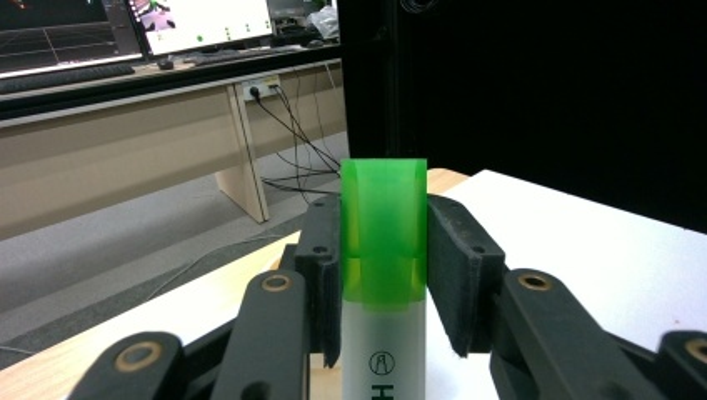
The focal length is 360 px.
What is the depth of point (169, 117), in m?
1.402
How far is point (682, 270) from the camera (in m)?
0.352
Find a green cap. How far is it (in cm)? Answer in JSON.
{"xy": [384, 184], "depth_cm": 9.1}
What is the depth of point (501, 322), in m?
0.069
